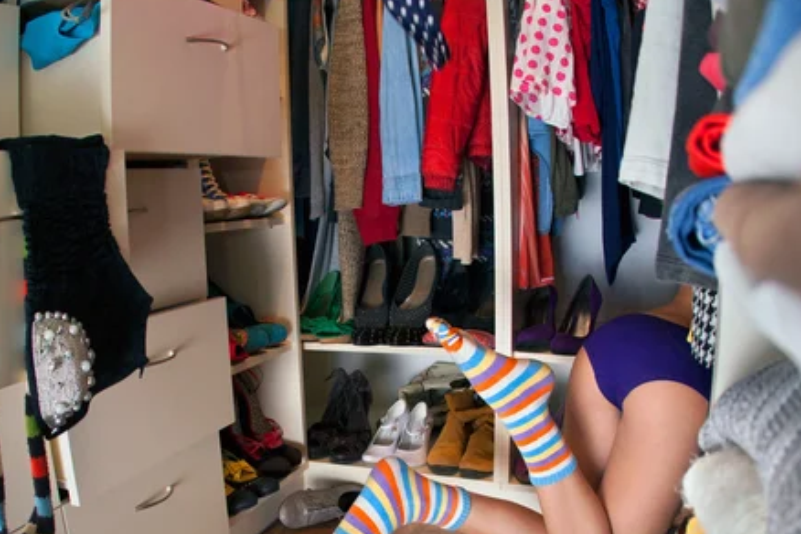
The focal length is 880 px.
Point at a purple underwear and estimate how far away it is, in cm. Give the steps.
Position in the image: (642, 357)
Edges: (584, 348), (710, 370)
Span in the image = √((710 - 584)² + (370 - 348)²) = 128 px
Actual span ≈ 25.2 cm
Depth = focal length × actual span / span in the image = 880 × 25.2 / 128 = 173.2 cm
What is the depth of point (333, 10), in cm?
229.3
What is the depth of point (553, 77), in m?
2.032
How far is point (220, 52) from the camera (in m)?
1.902
